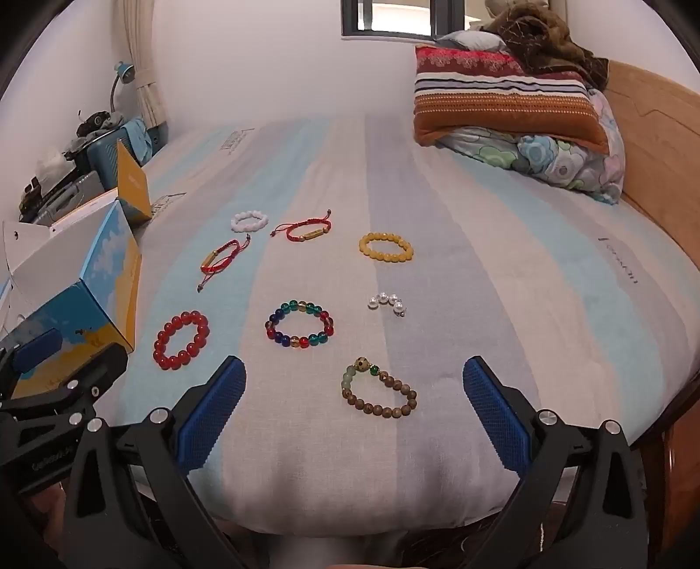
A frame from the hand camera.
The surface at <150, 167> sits 78 cm from the camera.
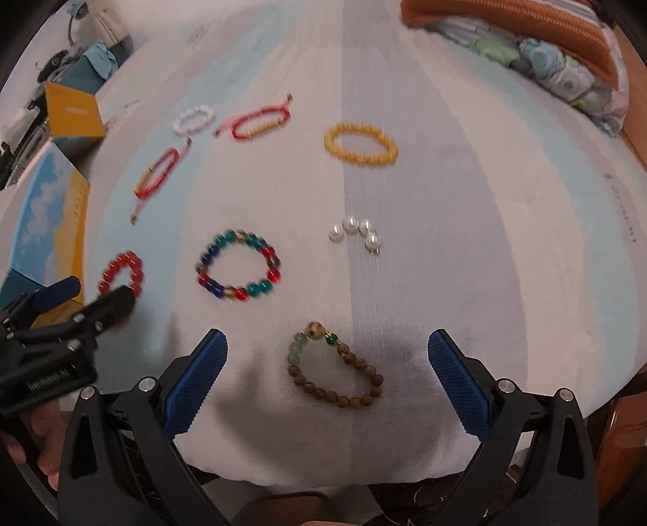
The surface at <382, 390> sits 15 cm from the camera.
